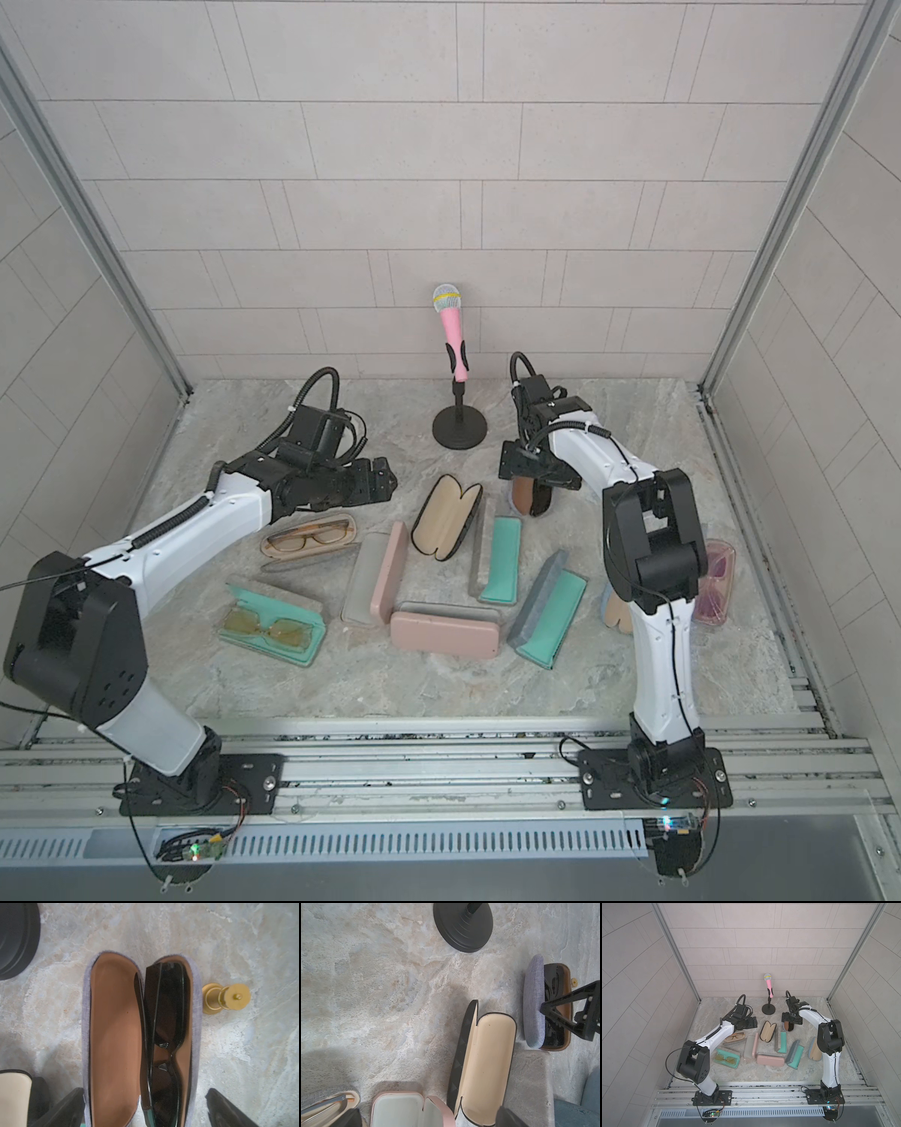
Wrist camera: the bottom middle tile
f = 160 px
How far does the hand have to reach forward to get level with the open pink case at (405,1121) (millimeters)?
72 mm
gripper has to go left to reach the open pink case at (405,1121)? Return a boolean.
True
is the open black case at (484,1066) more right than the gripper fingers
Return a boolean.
True
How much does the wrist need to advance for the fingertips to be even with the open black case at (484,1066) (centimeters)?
13.8 cm
